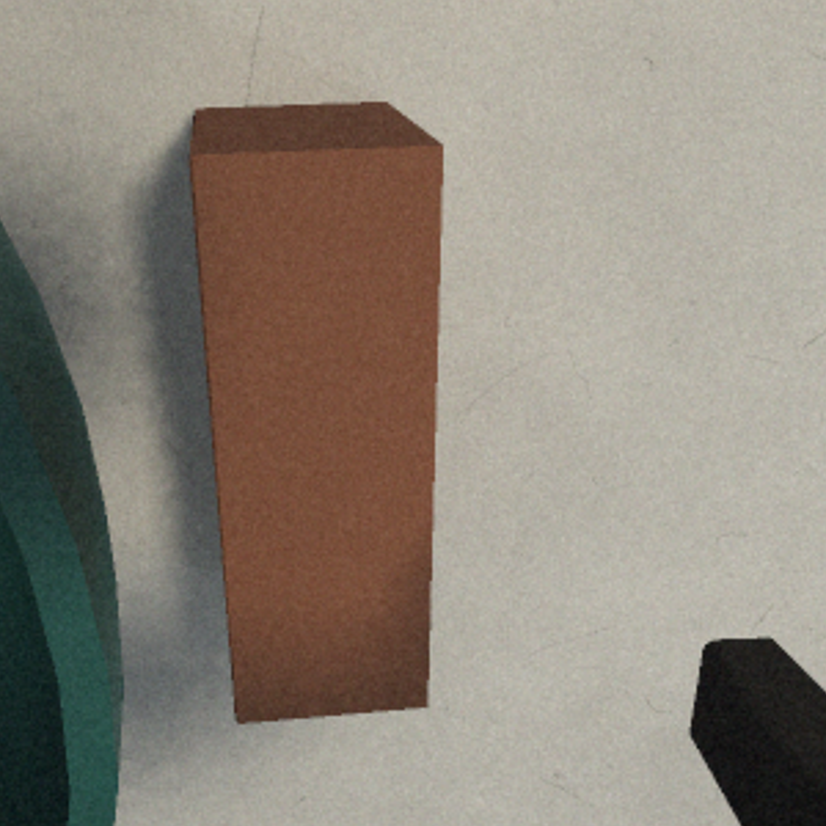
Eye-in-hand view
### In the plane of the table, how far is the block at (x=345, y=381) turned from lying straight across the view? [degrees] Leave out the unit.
89

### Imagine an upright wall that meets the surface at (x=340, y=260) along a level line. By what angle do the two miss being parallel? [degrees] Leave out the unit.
90

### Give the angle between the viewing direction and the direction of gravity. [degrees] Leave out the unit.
25

